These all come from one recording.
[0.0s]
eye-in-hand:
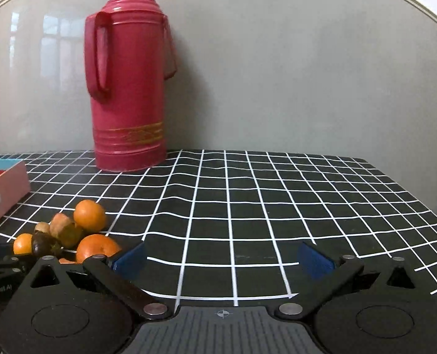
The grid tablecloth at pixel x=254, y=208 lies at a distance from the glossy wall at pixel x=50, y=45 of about 643 millimetres.
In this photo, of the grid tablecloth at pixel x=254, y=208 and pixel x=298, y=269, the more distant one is the grid tablecloth at pixel x=254, y=208.
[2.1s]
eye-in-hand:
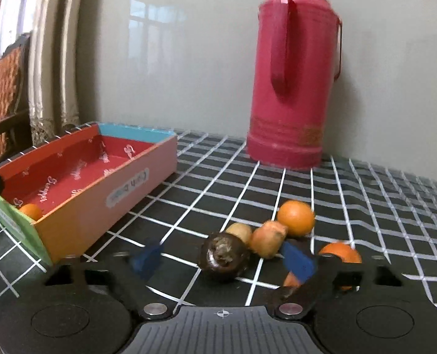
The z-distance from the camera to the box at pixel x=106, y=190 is 201 millimetres.
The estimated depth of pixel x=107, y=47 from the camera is 569 millimetres.
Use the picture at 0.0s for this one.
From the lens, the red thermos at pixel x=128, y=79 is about 331 millimetres away.
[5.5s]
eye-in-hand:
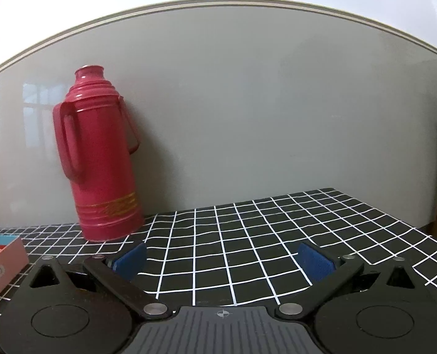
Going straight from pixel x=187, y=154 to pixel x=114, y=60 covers 322 millimetres.
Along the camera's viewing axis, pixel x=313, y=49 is 534 millimetres out.
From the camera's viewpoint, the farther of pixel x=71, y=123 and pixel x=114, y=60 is pixel x=114, y=60.
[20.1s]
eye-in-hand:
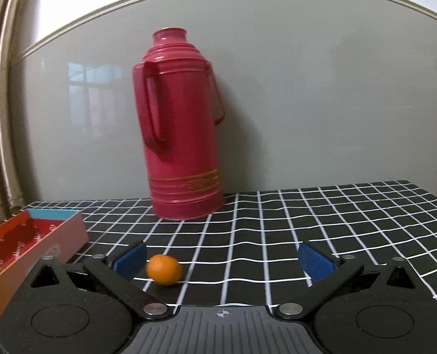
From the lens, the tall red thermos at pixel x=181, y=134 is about 380 millimetres away.
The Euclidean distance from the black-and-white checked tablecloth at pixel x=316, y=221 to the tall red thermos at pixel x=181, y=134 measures 268 millimetres.
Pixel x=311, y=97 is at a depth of 476 millimetres.
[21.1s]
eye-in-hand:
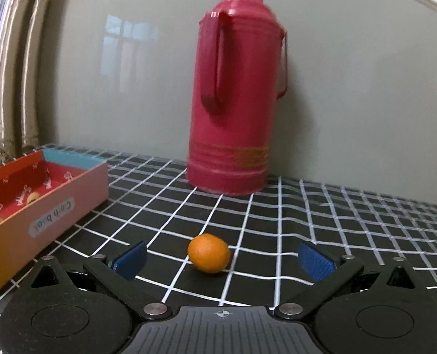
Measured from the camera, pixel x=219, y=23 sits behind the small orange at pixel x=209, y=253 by 63 millimetres.
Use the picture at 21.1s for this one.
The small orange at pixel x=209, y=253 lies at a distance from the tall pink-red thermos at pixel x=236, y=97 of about 225 millimetres.
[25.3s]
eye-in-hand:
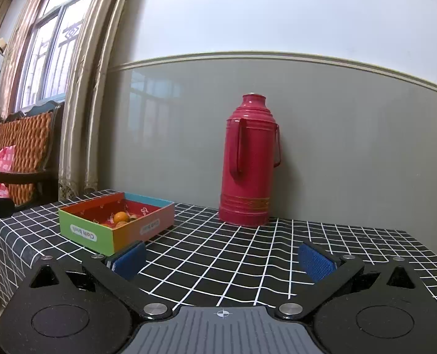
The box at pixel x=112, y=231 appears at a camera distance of 344 millimetres.
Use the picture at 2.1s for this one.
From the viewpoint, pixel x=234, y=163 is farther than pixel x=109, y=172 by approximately 187 millimetres.
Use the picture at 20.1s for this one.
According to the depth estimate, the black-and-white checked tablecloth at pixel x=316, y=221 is 355 millimetres from the camera.
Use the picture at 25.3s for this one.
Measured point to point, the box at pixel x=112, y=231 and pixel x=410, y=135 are 897 millimetres apart.
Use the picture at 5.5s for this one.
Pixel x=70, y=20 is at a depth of 462 millimetres.
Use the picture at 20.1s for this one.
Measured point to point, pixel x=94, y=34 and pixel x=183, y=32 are 330 millimetres apart.
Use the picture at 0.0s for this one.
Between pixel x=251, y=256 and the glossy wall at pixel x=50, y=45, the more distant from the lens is the glossy wall at pixel x=50, y=45.
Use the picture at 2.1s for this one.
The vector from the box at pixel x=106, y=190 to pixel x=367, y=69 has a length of 530 millimetres.
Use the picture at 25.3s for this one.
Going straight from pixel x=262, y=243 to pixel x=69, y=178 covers 778 millimetres.
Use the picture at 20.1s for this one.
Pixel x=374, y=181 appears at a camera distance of 496 millimetres.
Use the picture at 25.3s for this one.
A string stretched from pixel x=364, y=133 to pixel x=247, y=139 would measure 408 millimetres.
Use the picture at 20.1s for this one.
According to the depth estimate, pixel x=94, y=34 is 492 millimetres from the camera.
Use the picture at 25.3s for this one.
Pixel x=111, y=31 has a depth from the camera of 800 millimetres.
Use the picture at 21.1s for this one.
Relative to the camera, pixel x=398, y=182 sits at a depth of 428 millimetres.
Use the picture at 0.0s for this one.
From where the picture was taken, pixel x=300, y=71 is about 463 millimetres away.
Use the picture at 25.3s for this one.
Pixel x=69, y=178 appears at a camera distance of 792 millimetres.
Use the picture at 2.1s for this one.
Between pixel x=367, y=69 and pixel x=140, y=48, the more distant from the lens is pixel x=140, y=48.
